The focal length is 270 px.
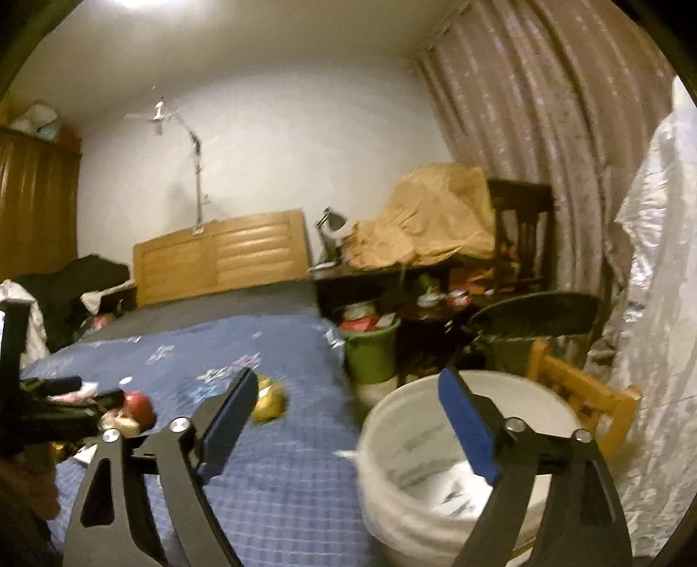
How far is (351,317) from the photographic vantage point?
1.57 metres

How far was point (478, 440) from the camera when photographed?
0.07m

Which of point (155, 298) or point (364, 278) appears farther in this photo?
point (155, 298)

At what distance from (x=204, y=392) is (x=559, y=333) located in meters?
1.02

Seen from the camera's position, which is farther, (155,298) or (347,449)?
(155,298)

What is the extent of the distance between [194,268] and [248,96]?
1.74 meters

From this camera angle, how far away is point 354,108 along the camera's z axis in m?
2.08

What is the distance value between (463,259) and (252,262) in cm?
164.3

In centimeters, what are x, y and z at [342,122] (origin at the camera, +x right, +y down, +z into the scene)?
(-6.2, -158.2, 209.1)

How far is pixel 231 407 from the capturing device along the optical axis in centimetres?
8.5

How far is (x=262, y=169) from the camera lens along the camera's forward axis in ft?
6.87

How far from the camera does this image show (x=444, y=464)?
0.38 meters

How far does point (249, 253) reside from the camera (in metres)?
2.15

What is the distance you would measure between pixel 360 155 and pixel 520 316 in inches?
79.11

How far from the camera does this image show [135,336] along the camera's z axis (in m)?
1.04

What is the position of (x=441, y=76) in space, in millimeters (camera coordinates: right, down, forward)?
(784, -1857, 1601)

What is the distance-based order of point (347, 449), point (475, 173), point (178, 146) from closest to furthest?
point (347, 449) < point (475, 173) < point (178, 146)
